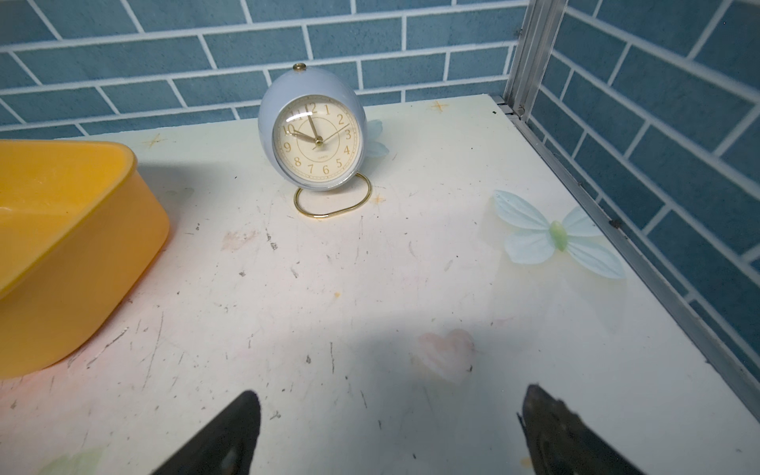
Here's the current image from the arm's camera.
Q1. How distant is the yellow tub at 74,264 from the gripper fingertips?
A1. 202 millimetres

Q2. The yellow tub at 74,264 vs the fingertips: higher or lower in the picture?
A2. higher

